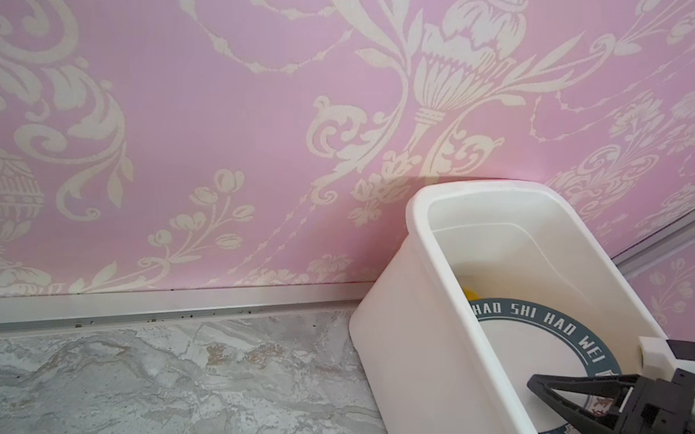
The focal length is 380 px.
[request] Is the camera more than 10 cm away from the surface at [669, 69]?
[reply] Yes
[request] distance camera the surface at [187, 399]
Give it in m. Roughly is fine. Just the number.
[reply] 0.31
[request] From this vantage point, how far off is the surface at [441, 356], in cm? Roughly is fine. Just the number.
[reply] 28
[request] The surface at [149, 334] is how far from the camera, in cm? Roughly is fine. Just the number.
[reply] 33
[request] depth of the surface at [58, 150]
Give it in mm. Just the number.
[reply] 234
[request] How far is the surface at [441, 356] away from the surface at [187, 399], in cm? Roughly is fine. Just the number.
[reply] 21
